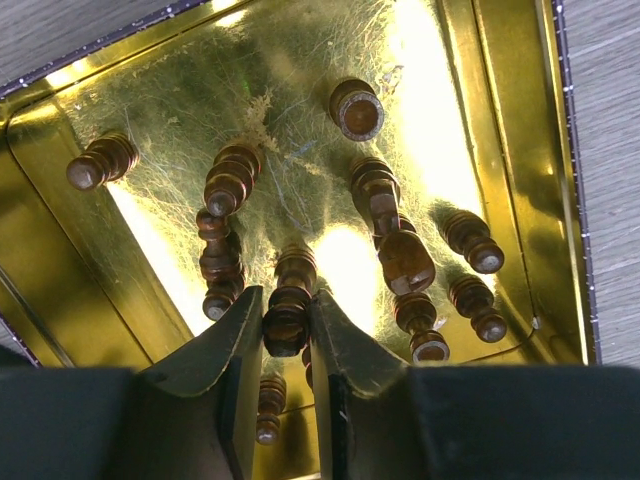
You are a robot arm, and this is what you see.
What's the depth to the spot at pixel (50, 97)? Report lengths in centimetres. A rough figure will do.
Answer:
15
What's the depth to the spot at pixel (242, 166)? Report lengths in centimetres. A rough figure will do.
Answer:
14
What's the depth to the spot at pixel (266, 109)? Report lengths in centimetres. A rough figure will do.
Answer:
15
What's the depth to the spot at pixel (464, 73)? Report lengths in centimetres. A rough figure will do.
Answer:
15
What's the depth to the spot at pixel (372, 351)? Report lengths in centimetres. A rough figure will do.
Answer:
9
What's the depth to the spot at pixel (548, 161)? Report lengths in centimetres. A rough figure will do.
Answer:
13
